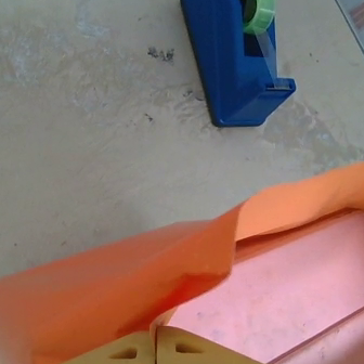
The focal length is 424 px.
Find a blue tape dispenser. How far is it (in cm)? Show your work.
Position in the image: (230, 40)
Opposite edges: (193, 50), (275, 30)
Size in the image = √((275 - 193)² + (50 - 30)²) = 84 px
Real size ≈ 8.1 cm
Depth = focal length · real size / size in the image = 424 · 8.1 / 84 = 40.9 cm
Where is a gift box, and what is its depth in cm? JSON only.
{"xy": [286, 283], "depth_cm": 14.8}
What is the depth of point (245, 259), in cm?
14.0
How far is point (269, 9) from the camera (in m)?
0.386
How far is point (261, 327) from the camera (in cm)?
14.2
